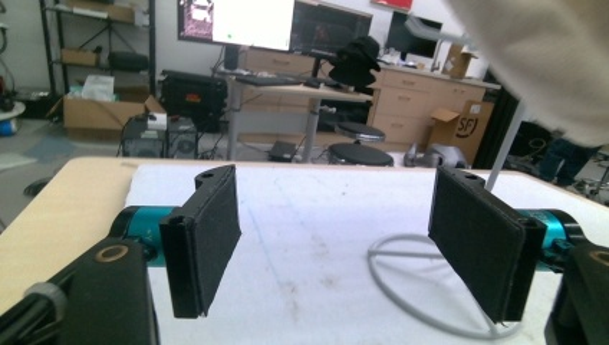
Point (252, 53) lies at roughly 2.6 metres from the camera.
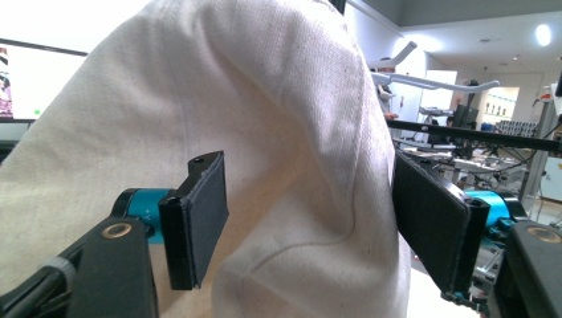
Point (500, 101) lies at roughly 5.5 metres from the camera.
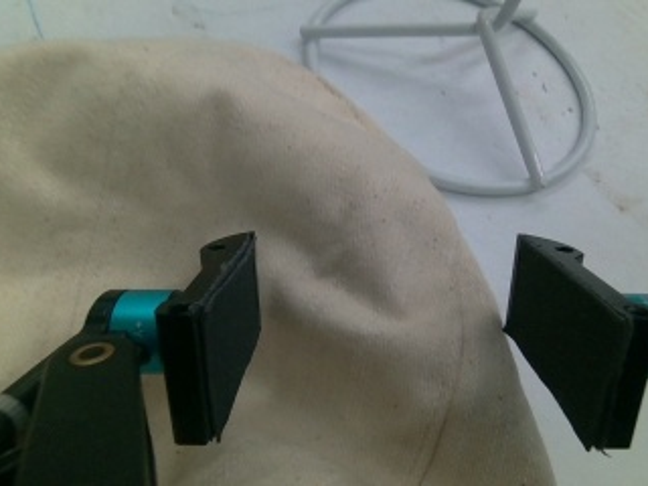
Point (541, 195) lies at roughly 0.2 metres from the camera.
